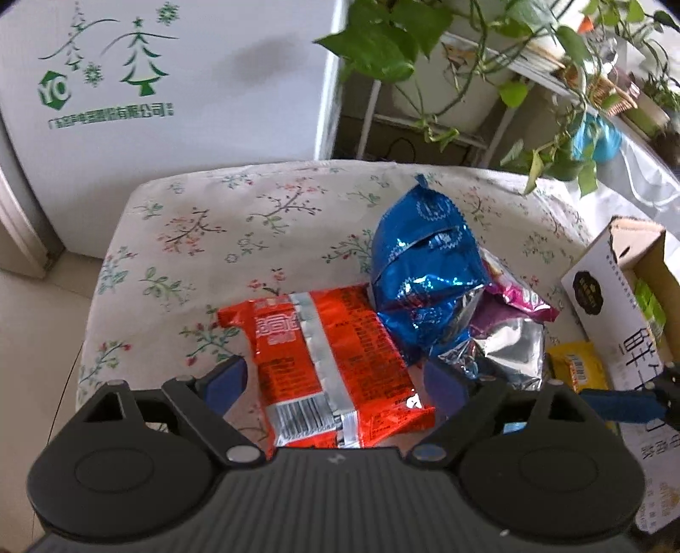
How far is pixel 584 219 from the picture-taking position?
0.353m

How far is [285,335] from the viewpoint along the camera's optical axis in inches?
6.03

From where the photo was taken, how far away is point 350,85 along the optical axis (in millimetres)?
470

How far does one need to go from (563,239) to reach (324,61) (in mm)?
323

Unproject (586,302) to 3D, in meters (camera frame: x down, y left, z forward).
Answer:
(0.015, -0.220, 0.215)

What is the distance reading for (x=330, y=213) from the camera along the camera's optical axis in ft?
0.864

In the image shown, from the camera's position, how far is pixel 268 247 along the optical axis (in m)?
0.231

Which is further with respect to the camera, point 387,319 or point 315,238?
point 315,238

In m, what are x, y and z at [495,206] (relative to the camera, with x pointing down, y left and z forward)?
(-0.087, -0.178, 0.315)

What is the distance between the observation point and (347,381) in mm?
147

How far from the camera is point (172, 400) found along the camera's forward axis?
0.077m

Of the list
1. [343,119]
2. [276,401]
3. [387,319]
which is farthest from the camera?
[343,119]

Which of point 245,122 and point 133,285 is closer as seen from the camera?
point 133,285

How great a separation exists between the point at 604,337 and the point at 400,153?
65.4 cm

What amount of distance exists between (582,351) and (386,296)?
175 millimetres

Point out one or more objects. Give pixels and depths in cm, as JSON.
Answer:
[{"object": "blue foil bag", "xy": [425, 272], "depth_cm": 15.3}, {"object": "orange packet", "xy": [327, 366], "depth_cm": 14.9}, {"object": "floral-clothed table", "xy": [204, 238], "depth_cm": 22.8}]

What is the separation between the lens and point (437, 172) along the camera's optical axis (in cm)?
33.3

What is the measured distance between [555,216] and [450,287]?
30.7 cm
